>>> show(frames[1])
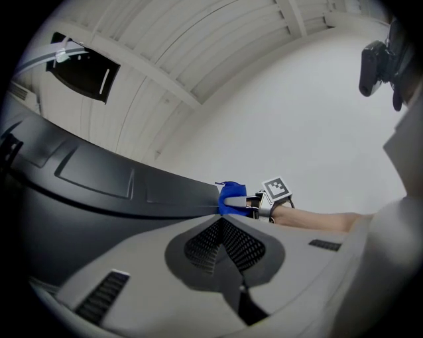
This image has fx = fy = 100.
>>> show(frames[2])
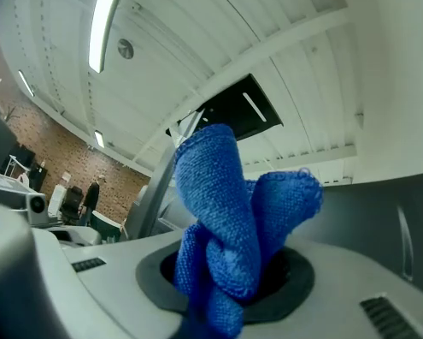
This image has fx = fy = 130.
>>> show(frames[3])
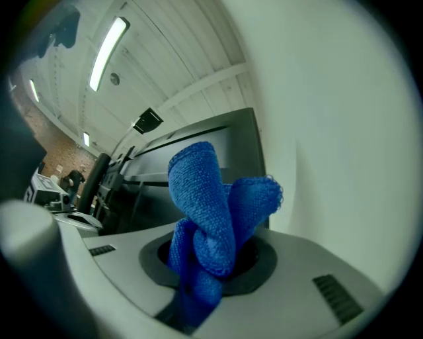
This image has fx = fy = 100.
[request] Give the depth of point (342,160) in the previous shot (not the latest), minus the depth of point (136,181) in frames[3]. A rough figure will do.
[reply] 111 cm.
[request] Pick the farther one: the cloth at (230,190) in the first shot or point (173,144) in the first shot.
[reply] Point (173,144) in the first shot.
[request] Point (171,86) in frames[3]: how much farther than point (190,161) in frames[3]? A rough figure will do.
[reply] ~113 cm.
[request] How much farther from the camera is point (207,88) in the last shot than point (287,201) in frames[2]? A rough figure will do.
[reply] 115 cm.
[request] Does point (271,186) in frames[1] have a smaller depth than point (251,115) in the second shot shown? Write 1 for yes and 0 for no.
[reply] 0
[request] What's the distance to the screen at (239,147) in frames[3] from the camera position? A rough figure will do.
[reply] ~16 cm.
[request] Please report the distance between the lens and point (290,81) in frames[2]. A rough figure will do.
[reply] ~93 cm.
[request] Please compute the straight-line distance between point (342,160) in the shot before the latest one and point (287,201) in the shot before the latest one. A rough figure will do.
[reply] ~238 cm.
